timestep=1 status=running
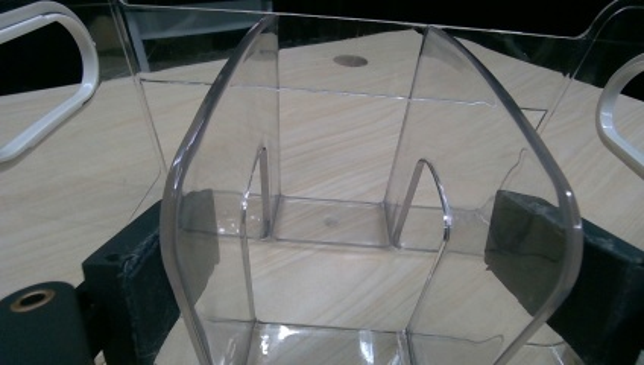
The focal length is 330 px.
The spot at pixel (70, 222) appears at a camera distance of 8.6 in.
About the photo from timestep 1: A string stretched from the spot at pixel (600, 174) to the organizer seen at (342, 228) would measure 9.6 in.
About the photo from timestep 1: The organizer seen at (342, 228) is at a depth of 8.9 in.
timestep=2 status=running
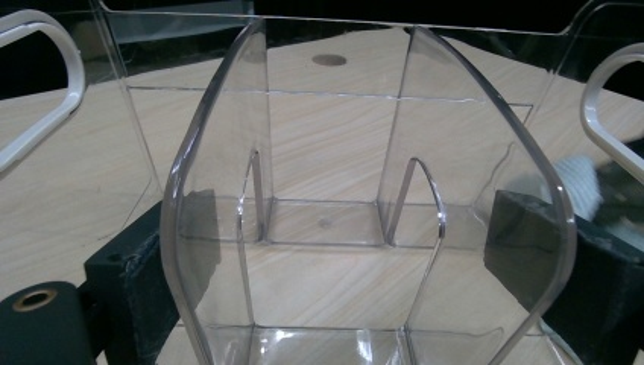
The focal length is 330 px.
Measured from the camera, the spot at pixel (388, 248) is 8.4 in away.
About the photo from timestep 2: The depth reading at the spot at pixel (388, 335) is 6.7 in.
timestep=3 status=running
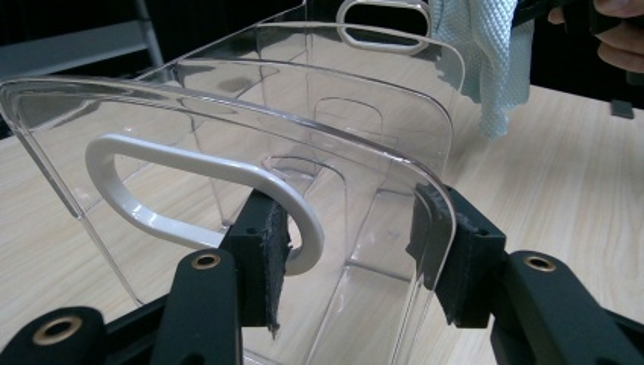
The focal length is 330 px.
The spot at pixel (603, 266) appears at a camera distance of 8.7 in.
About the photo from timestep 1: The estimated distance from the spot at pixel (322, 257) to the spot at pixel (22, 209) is 8.3 in.
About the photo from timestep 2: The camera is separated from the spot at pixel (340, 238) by 8.7 in.
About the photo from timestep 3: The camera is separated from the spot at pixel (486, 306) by 2.9 in.
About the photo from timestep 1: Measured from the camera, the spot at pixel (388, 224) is 9.0 in away.
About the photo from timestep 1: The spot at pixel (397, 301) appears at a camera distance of 7.3 in.
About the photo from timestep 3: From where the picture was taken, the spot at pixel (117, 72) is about 80.4 in away.
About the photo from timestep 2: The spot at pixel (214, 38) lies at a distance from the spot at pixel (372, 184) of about 5.6 in.
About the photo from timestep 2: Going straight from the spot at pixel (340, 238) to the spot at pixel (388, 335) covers 2.7 in.
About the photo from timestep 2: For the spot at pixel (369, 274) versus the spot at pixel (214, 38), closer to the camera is the spot at pixel (214, 38).
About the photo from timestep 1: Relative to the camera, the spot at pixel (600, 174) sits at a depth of 11.4 in.
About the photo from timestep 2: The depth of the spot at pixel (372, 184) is 9.5 in.
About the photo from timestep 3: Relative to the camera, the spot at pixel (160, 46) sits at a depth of 74.9 in.
